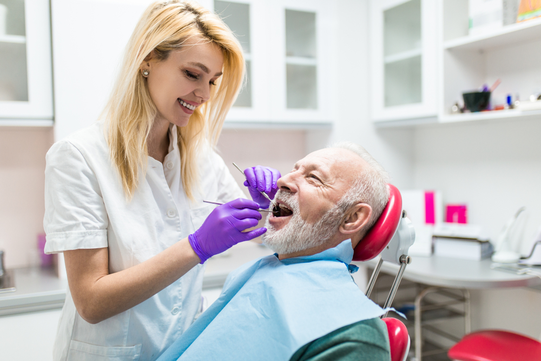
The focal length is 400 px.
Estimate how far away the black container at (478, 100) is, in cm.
217.4
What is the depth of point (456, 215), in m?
2.566
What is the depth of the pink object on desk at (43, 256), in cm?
222.1
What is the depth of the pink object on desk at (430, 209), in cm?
262.5
